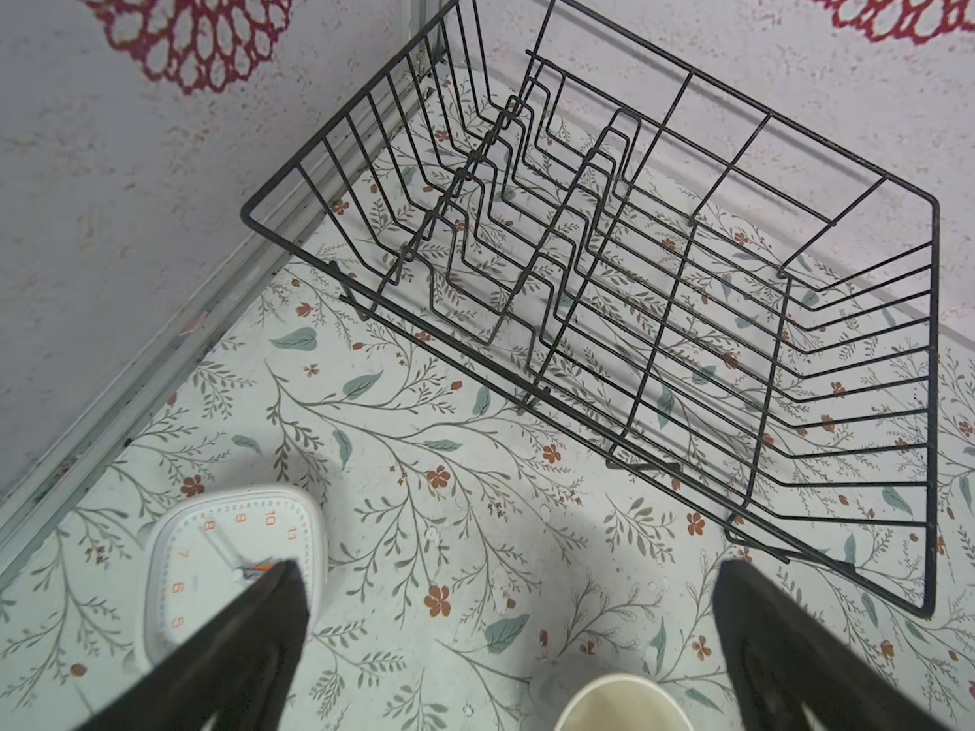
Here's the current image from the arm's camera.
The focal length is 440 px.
Would you say the cloth seen at column 468, row 463 is left or right of the gripper?
=> left
How far must you still advance to be level with the cloth seen at column 468, row 463 in inches?
=> 7.4
